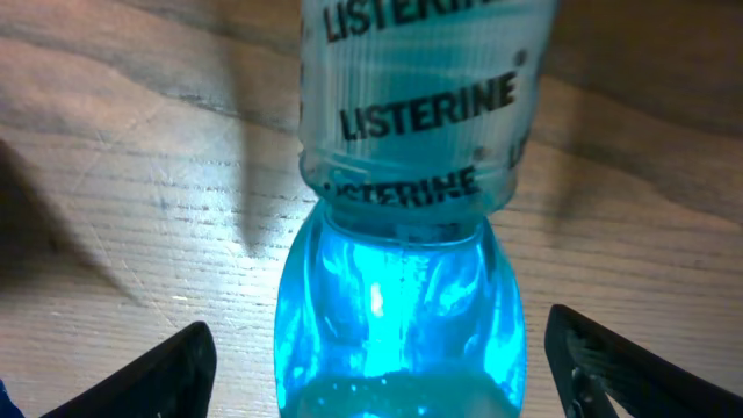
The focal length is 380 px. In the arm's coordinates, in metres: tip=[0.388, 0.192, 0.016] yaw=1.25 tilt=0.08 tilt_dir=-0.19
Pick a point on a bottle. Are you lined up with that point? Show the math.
Bottle: pixel (401, 330)
Spot straight below the gripper: (367, 345)
Gap right in the picture ≈ 0.008 m
Gap up in the picture ≈ 0.015 m
Picture right, in the arm's axes = (cos(yaw), sin(yaw)) = (cos(1.25), sin(1.25)) = (0.315, 0.949)
Picture up, in the arm's axes = (-sin(yaw), cos(yaw)) = (-0.949, 0.315)
Move = gap right × picture right + gap up × picture up = 0.008 × (0.315, 0.949) + 0.015 × (-0.949, 0.315) = (-0.012, 0.012) m
Target = tip + move = (0.388, 0.192) + (-0.012, 0.012) = (0.376, 0.204) m
Distance to move = √((-0.012)² + 0.012²) = 0.017 m
Lined up (within 0.02 m)? 0.017 < 0.02, so yes
